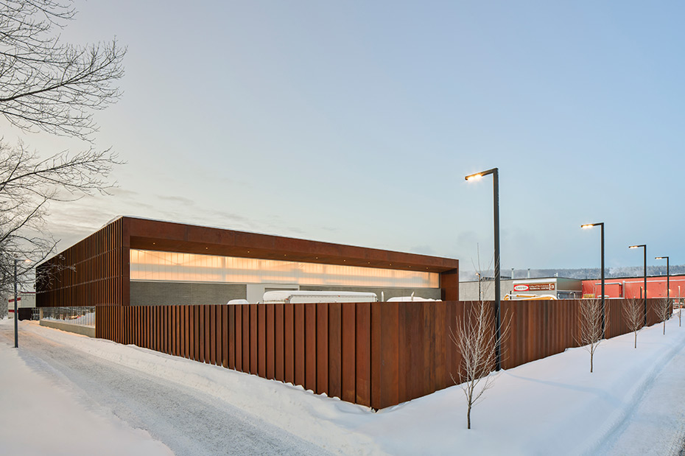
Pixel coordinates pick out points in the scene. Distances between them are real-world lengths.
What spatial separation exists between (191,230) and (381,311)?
2394cm

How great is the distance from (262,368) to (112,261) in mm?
21697

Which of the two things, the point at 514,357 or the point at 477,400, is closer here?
the point at 477,400

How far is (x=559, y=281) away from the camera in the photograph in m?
64.8

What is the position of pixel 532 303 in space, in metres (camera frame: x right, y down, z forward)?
(6.91, 2.73, 15.21)

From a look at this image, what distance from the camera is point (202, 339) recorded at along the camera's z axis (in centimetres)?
1562

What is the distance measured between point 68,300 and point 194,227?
19.5m

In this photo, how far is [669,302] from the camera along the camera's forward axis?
40406mm

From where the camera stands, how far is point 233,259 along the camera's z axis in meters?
36.2

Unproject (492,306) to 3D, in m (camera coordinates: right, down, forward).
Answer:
(4.38, 2.30, 12.23)

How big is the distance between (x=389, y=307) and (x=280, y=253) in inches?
1103

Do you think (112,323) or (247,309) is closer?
(247,309)

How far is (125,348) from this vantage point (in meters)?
19.4

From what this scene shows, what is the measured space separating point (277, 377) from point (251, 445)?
14.3 ft

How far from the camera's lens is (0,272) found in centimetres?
1071

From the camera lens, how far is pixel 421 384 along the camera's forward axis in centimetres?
985

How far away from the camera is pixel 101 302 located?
30562 millimetres

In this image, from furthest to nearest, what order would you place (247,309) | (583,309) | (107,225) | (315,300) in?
(107,225) > (315,300) > (583,309) > (247,309)

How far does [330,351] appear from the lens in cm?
1000

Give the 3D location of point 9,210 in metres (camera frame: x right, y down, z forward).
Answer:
(-6.75, -0.36, 8.51)

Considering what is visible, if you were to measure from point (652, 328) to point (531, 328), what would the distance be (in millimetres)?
21228

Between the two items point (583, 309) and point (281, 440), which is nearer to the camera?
point (281, 440)

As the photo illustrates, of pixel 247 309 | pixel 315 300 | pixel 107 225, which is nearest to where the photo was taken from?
pixel 247 309
